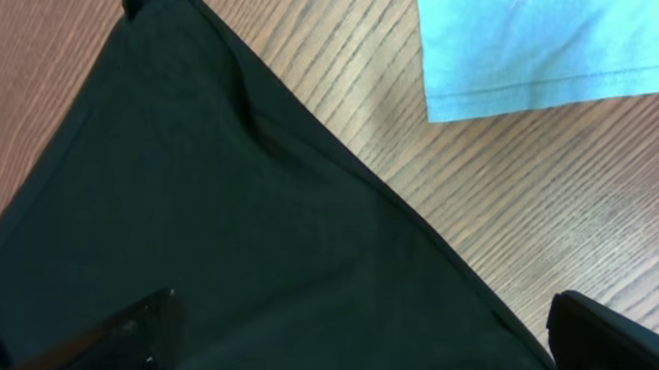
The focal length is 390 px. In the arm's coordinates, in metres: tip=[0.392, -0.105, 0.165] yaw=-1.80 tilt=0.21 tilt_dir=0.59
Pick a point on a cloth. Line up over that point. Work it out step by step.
Cloth: at (555, 30)
Spot straight below the gripper: (408, 147)
Error right in the image ≈ 0.082 m
Error up in the image ≈ 0.074 m
Image right, in the arm's axes = (cos(yaw), sin(yaw)) = (cos(-1.80), sin(-1.80)) = (-0.227, -0.974)
Image up, in the arm's axes = (-sin(yaw), cos(yaw)) = (0.974, -0.227)
Move = error right * image right + error up * image up = 0.082 * (-0.227, -0.974) + 0.074 * (0.974, -0.227) = (0.053, -0.097) m
New position = tip + move = (0.392, -0.105) + (0.053, -0.097) = (0.445, -0.202) m
Distance to move = sqrt(0.053^2 + (-0.097)^2) = 0.111 m
Lined up already (within 0.02 m)? 0.111 >= 0.02, so no
